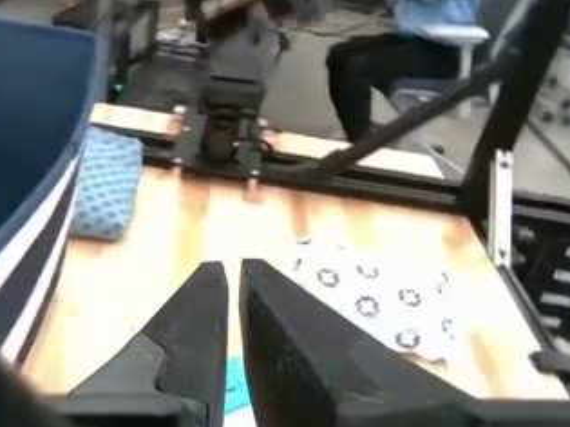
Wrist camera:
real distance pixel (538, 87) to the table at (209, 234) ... 0.452 meters.
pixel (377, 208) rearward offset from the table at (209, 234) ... 0.148 meters.
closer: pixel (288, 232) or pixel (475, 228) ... Pixel (288, 232).
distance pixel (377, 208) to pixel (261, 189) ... 0.166 meters.
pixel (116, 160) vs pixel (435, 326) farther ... Pixel (116, 160).
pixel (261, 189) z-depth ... 0.841 meters.
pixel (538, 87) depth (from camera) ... 0.787 meters.
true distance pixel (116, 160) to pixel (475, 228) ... 0.507 meters.
